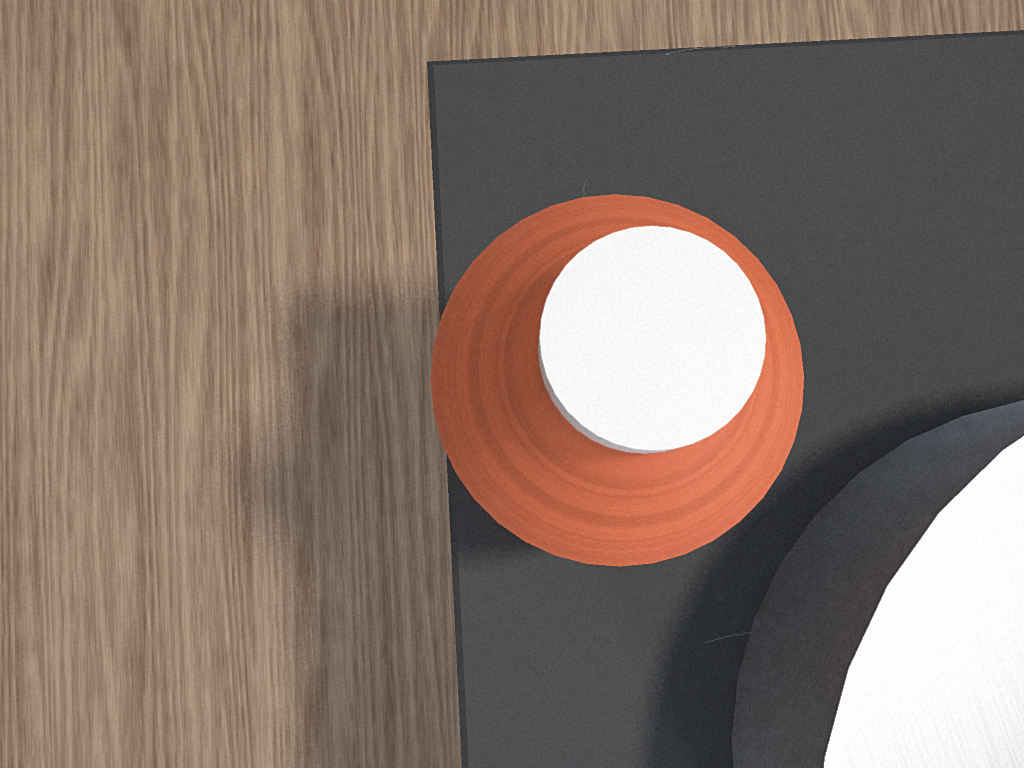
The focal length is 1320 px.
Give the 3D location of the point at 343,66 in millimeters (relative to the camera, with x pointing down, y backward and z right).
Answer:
(-280, -1163, -149)

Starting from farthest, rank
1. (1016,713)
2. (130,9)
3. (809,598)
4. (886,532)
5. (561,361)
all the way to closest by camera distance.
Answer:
(130,9)
(1016,713)
(809,598)
(886,532)
(561,361)

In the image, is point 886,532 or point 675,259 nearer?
point 675,259

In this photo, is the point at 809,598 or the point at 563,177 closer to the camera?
the point at 809,598

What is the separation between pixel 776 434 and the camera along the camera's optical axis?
225mm

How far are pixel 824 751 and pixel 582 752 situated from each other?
12.3cm

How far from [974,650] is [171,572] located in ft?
2.87

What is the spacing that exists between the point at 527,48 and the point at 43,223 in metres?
0.45

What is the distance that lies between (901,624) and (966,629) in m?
0.02

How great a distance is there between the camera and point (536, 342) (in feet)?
0.66

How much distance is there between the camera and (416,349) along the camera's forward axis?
114.1 centimetres

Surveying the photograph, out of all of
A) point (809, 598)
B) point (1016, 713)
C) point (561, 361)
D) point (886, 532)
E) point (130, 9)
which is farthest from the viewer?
point (130, 9)

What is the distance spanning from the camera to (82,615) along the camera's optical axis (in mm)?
1122

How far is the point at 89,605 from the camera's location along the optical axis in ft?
3.68

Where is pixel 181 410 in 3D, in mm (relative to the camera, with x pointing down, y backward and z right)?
(23, -1137, -285)

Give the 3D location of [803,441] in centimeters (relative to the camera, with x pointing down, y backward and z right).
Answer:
(1.6, -37.1, 8.2)

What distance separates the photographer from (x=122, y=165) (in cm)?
115.5

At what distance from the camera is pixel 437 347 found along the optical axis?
0.23m

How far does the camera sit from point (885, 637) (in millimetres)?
362

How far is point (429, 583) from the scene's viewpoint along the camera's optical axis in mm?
1124

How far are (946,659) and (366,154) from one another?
87.7 centimetres

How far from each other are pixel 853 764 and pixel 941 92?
7.54 inches

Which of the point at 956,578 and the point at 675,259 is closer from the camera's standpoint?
the point at 675,259
